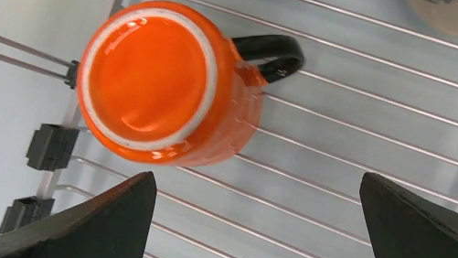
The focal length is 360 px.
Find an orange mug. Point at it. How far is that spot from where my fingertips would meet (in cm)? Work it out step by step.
Where the fingertips would meet: pixel (257, 179), depth ≈ 14.9 cm
Orange mug: pixel (165, 87), depth ≈ 17.4 cm
Forward = object depth - fingertip depth = 17.4 - 14.9 = 2.5 cm
Right of the fingertips ≈ -4.5 cm
Down from the fingertips ≈ -4.2 cm
Distance = sqrt(forward^2 + right^2 + down^2) = sqrt(2.5^2 + (-4.5)^2 + (-4.2)^2) = 6.6 cm
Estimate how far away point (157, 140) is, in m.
0.169
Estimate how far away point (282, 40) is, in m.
0.204
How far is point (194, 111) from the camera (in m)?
0.168
